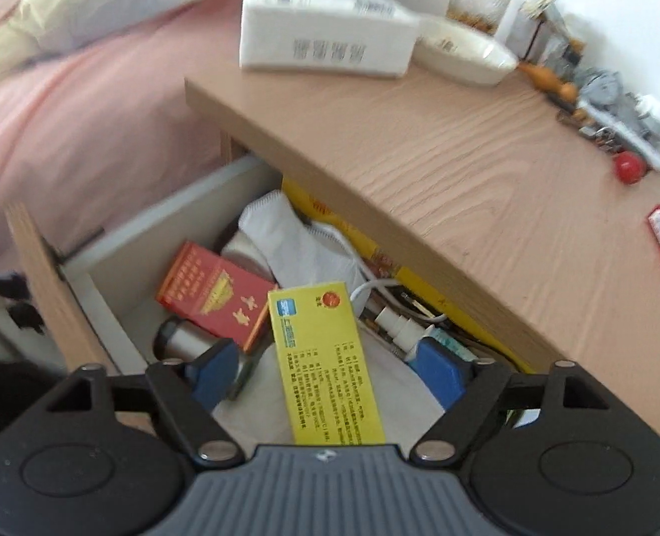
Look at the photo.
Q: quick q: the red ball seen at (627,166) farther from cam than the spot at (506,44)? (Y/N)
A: N
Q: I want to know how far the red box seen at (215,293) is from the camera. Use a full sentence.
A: The depth of the red box seen at (215,293) is 268mm.
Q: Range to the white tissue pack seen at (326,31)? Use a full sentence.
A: The distance between the lens and the white tissue pack seen at (326,31) is 231mm.
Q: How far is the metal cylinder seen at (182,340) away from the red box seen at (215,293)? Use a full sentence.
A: In the real scene, the metal cylinder seen at (182,340) and the red box seen at (215,293) are separated by 45mm, point to point.
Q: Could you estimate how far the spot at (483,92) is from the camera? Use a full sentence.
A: The z-distance from the camera to the spot at (483,92) is 300mm.
